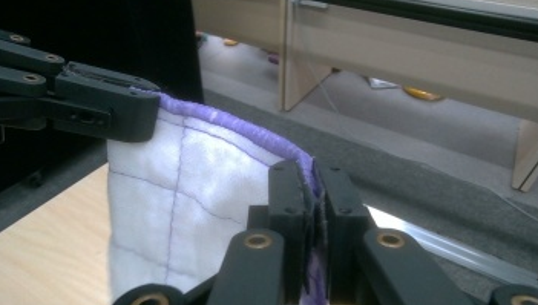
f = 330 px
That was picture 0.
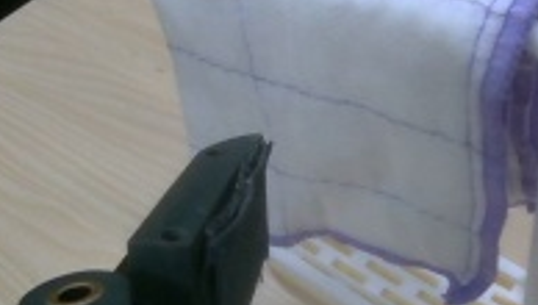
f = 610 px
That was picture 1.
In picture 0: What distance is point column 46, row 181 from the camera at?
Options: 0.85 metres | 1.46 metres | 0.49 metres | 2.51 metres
1.46 metres
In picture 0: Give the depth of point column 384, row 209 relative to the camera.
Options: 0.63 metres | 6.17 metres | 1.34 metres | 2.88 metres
1.34 metres
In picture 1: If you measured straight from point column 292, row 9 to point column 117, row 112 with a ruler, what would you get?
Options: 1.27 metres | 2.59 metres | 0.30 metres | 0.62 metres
0.30 metres
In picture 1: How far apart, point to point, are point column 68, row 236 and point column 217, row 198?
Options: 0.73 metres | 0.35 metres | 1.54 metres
0.35 metres
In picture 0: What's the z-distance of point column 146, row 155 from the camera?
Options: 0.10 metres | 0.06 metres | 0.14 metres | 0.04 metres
0.14 metres
